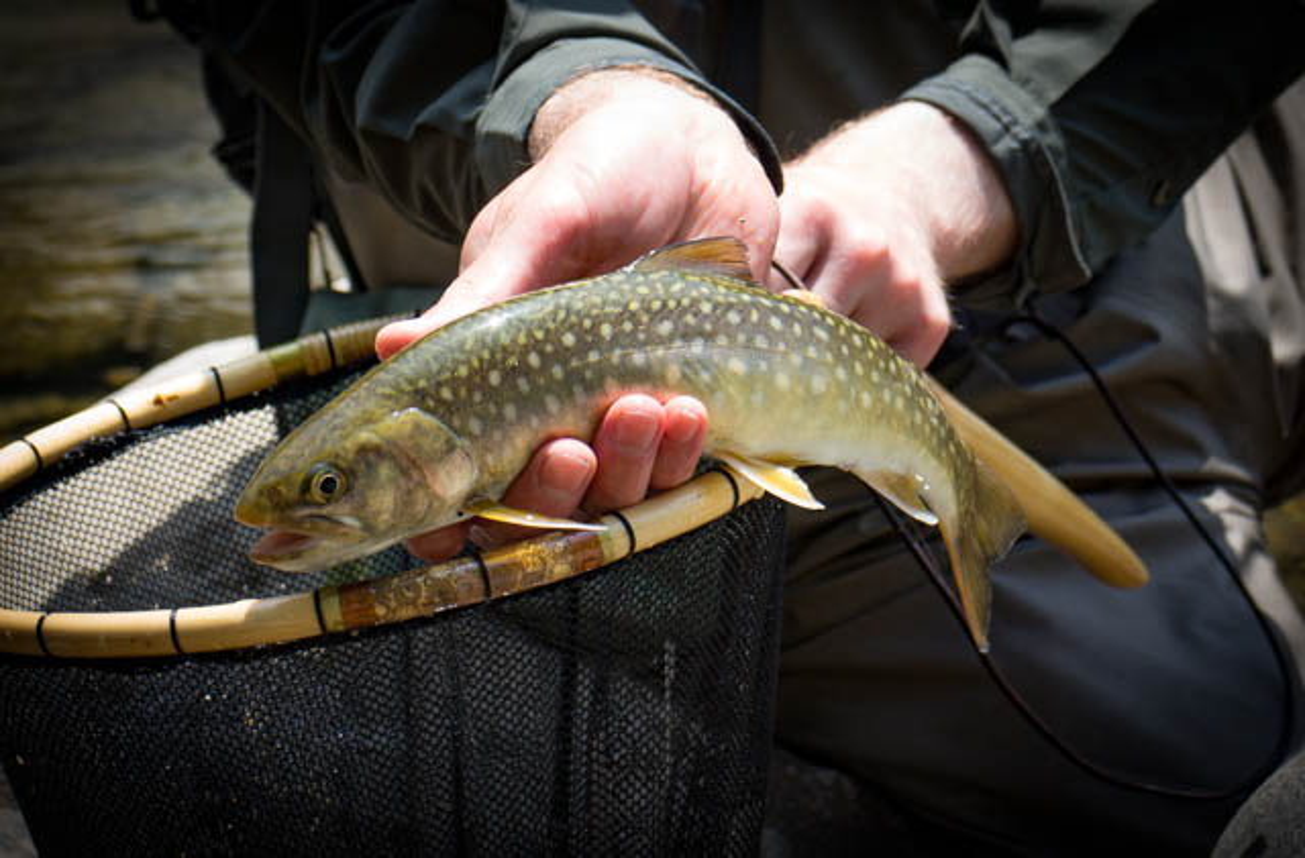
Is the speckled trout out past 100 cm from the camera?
No.
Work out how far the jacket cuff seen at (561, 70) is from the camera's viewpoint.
About 76.5 cm.
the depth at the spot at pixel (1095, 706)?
About 81.7 cm.
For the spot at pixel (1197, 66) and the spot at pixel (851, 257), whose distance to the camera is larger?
The spot at pixel (1197, 66).
